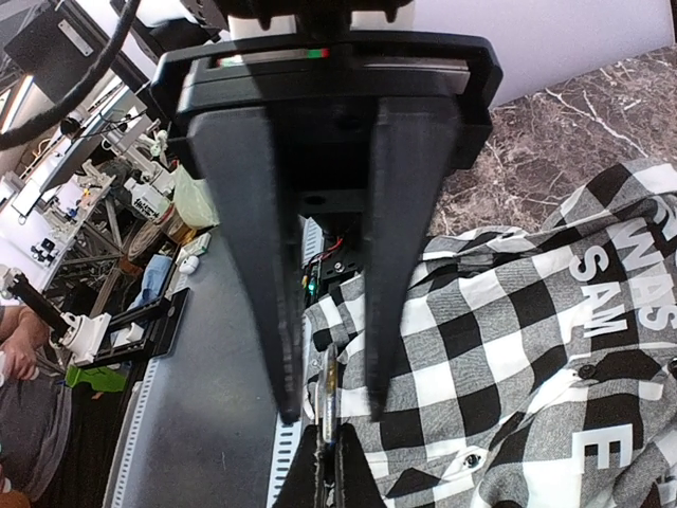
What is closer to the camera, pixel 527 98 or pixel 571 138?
pixel 571 138

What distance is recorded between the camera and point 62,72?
0.59 meters

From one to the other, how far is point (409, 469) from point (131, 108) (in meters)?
0.88

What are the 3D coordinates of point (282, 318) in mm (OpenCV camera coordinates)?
(-10, 14, 80)

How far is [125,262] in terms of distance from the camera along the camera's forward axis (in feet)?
9.74

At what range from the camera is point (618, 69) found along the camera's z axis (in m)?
0.42

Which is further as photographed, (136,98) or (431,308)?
(136,98)

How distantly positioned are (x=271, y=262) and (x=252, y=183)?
18 mm

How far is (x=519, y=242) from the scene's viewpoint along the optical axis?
0.946 ft

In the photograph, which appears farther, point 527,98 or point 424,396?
point 527,98

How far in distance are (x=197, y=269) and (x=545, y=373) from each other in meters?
0.71

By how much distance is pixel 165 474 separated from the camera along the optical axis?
44.6 centimetres

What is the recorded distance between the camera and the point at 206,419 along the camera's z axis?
1.558 feet

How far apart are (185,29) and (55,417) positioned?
0.91 m

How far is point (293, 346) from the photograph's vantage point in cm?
8.3

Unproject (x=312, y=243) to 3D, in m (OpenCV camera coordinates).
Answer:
(-0.025, -0.018, 0.586)

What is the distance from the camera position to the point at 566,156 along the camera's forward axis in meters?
0.40
